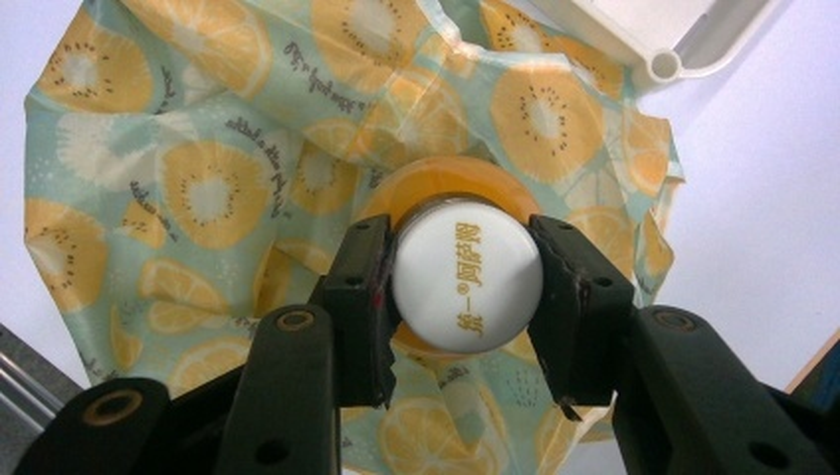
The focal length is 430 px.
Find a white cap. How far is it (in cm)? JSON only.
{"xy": [468, 266], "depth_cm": 9.2}
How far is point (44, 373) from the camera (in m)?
0.257
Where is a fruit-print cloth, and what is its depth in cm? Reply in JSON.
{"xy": [228, 113], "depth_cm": 17.0}
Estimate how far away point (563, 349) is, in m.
0.081
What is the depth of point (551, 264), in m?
0.088
